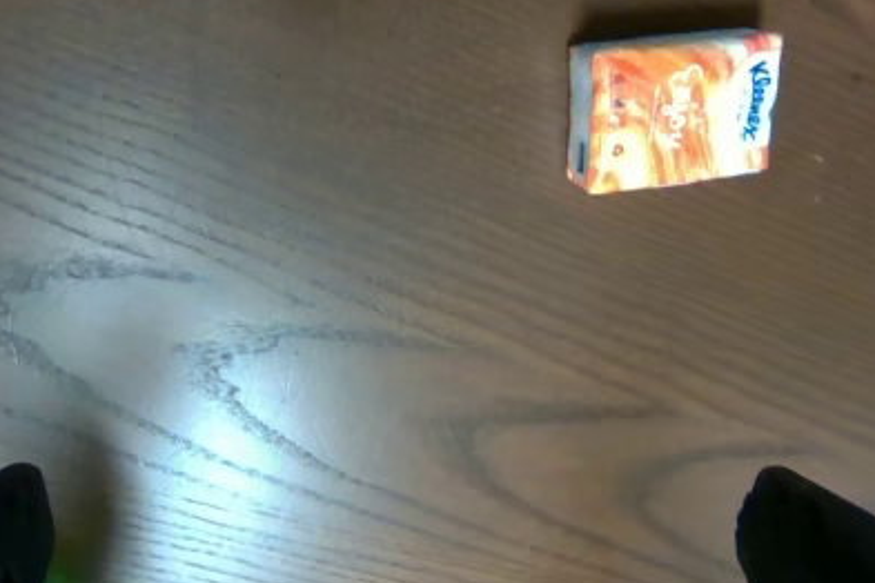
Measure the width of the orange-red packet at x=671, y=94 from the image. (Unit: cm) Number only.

5.4

